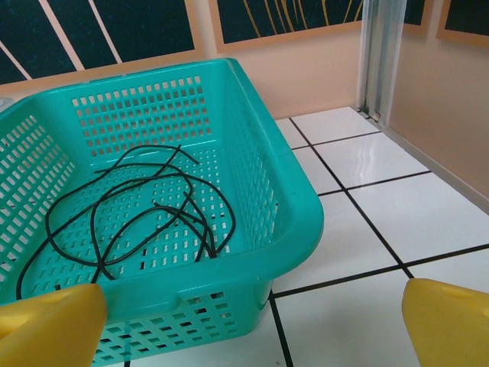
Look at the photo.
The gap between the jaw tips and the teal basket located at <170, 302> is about 3 centimeters.
